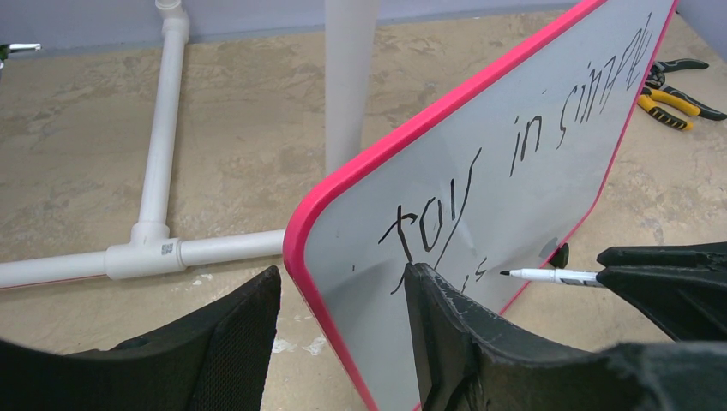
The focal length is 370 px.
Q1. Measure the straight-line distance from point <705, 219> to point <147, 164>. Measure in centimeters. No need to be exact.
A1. About 70 centimeters.

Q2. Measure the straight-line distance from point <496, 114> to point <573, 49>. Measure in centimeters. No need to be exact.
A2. About 7 centimeters.

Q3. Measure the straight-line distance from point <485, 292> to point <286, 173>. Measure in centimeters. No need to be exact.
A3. About 27 centimeters.

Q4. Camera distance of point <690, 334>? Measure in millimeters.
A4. About 204 millimeters.

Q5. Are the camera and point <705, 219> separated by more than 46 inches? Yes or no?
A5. No.

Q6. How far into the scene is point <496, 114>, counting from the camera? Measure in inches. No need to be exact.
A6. About 7 inches.

